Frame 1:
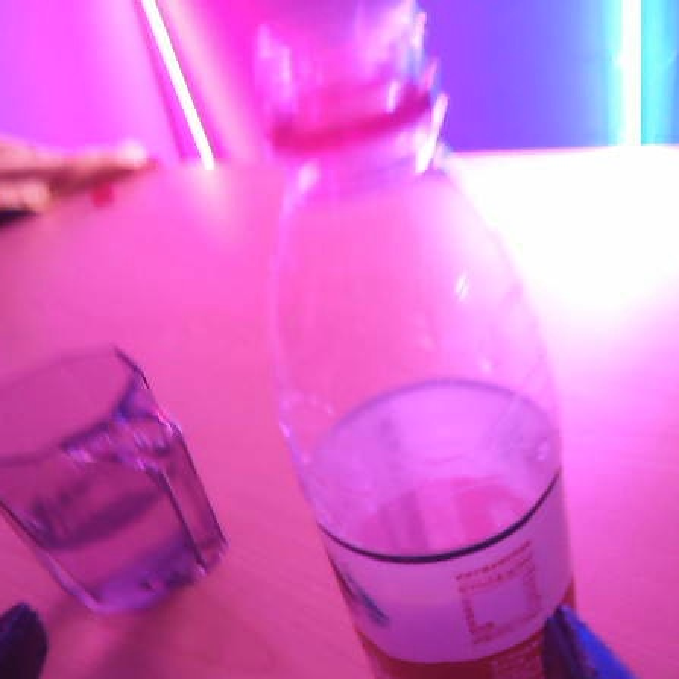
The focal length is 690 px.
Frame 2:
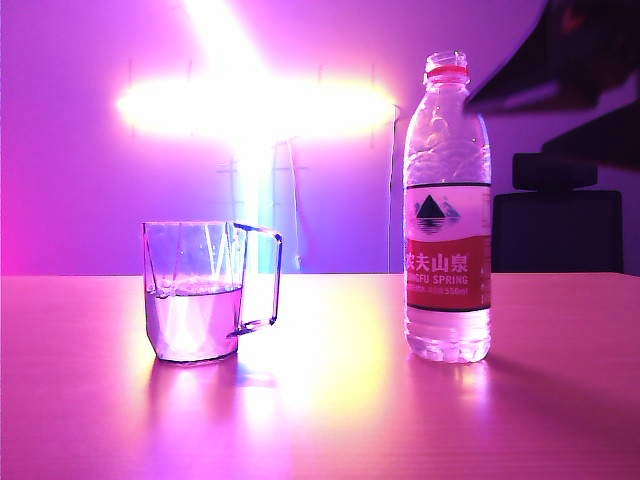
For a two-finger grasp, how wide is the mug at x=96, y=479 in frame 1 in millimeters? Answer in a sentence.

The estimated width of the mug at x=96, y=479 in frame 1 is 79 mm.

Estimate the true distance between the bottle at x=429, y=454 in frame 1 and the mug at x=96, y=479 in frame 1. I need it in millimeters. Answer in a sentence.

Measured in 3D, the distance from the bottle at x=429, y=454 in frame 1 to the mug at x=96, y=479 in frame 1 is 179 mm.

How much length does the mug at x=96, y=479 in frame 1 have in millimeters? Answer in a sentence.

Measured along its longest side, the mug at x=96, y=479 in frame 1 is about 124 mm.

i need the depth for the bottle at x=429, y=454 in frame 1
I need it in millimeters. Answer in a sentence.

The bottle at x=429, y=454 in frame 1 has a depth from the camera of 148 mm.

